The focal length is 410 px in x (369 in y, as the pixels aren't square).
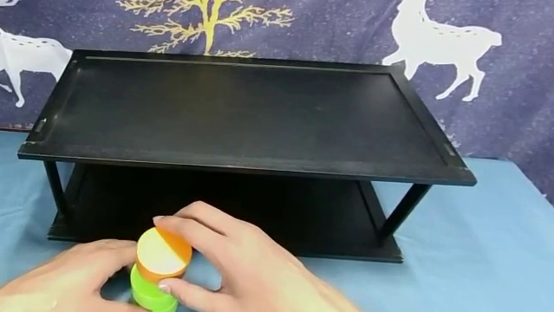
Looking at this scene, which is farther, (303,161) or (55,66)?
(55,66)

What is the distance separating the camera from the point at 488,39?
0.62 meters

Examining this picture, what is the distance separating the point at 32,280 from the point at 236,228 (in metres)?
0.20

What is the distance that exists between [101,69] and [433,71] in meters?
0.48

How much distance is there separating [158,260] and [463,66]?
1.734 feet

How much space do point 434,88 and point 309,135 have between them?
0.29 m

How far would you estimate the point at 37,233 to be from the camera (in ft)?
1.66

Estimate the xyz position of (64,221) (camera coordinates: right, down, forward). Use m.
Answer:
(-0.285, 0.102, 0.522)

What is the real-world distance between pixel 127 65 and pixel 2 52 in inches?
7.84

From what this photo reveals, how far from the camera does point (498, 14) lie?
594 millimetres

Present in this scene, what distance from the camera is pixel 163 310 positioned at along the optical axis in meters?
0.45

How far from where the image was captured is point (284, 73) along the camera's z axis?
58.1cm

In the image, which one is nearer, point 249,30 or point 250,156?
point 250,156

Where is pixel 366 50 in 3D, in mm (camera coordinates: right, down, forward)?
(125, -169, 606)

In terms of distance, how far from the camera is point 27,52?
0.52m

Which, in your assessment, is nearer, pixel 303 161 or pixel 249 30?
pixel 303 161

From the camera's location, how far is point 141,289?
427 millimetres

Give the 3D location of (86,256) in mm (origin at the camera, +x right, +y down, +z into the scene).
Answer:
(-196, 118, 410)

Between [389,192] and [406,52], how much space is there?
0.23m

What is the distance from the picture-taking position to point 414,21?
0.59 m

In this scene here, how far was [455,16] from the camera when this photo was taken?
23.09 inches
